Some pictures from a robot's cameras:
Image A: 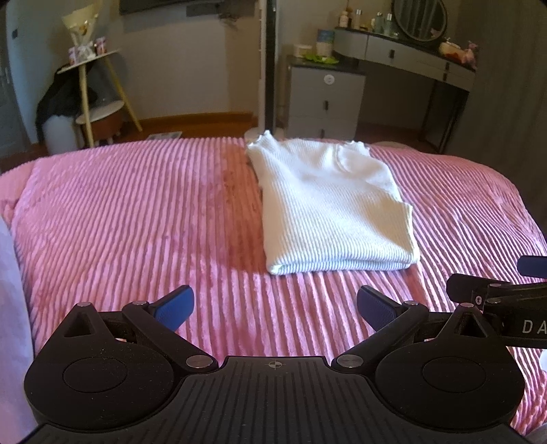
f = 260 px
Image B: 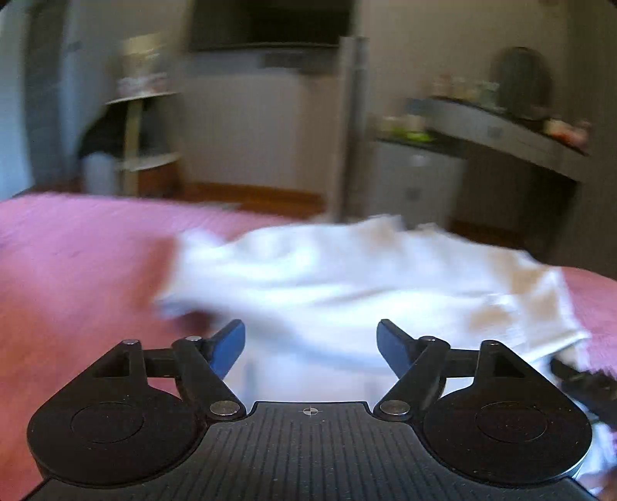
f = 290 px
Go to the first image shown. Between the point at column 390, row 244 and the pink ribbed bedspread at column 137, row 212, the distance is 35.5cm.
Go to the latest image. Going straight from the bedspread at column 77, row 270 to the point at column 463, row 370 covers 40.6cm.
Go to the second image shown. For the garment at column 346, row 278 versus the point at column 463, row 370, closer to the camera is the point at column 463, row 370.
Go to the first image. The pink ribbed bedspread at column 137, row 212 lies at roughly 35.0cm from the camera.
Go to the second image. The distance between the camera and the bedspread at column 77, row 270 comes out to 28.2cm.
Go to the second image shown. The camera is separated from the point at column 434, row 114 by 118.7cm.
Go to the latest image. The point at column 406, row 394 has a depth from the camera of 6.7cm.
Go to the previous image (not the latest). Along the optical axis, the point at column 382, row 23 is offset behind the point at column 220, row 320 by 81.5cm.
